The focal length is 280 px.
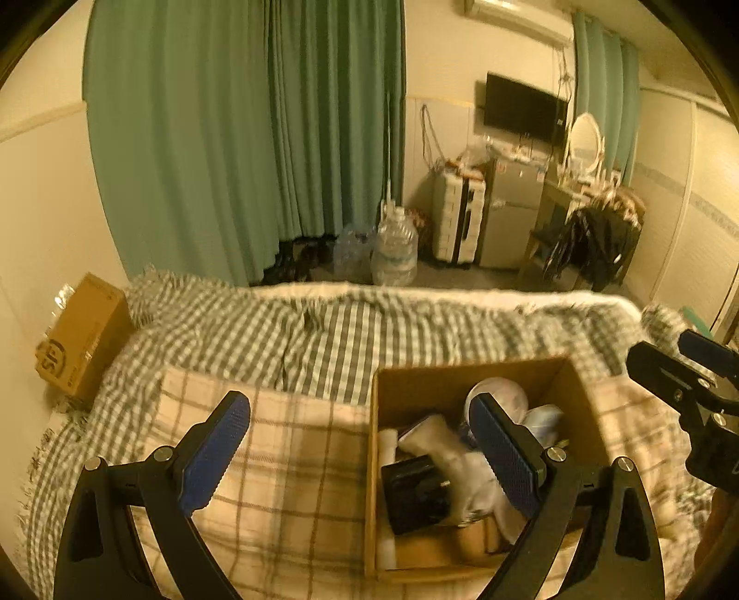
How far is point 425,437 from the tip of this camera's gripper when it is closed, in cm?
17.0

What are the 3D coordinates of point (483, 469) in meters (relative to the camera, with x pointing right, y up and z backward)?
(0.105, -0.128, -0.197)

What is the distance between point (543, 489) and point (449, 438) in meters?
0.220

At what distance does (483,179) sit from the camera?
4.769ft

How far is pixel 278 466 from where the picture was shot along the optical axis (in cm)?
26.9

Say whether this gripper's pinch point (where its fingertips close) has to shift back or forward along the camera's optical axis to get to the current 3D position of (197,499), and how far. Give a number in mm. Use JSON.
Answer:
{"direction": "back", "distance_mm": 71}

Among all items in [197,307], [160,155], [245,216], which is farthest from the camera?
[245,216]

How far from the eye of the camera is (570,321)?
1.305 ft

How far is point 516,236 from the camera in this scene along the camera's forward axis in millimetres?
1683

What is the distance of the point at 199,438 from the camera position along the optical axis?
73mm

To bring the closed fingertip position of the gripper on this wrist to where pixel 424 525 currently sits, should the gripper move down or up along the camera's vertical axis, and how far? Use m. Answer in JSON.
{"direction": "down", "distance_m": 0.145}

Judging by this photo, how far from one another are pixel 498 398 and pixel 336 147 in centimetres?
203.1

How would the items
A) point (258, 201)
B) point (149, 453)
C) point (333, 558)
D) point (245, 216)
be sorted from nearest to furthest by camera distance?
1. point (333, 558)
2. point (149, 453)
3. point (245, 216)
4. point (258, 201)

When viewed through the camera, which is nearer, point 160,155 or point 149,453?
point 149,453

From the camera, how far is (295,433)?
0.297 metres

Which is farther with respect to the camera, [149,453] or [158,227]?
[158,227]

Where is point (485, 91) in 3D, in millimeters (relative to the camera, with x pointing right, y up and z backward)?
(894, 1586, -1389)

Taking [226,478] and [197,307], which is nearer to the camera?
[226,478]

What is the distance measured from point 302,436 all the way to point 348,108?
2023 millimetres

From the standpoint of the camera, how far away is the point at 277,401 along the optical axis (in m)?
0.318

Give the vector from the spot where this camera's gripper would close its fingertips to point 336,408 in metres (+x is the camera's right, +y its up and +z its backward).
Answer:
(-0.025, -0.075, -0.192)

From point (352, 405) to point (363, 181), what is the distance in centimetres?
197.8

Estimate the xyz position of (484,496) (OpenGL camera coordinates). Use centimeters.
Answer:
(10.3, -14.8, -18.2)

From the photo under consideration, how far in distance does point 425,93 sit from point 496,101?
512mm

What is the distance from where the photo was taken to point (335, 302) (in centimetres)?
45.2

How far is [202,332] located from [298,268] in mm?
1467

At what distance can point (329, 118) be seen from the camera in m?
1.630
